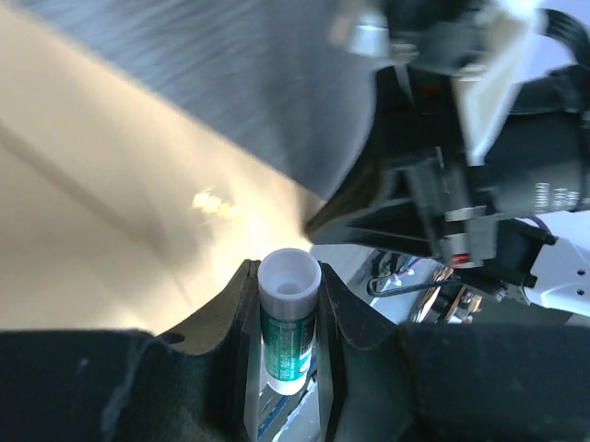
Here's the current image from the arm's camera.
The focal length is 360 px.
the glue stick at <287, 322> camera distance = 5 inches
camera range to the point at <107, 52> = 4 inches
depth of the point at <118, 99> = 4 inches
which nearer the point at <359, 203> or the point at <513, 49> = the point at <513, 49>
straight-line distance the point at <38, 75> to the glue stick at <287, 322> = 4 inches
